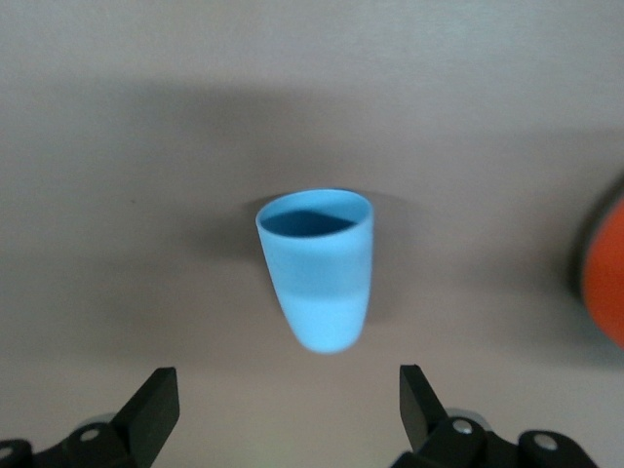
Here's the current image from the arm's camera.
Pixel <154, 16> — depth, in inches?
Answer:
9.3
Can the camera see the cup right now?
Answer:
Yes.
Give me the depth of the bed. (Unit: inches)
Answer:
Bed not visible.
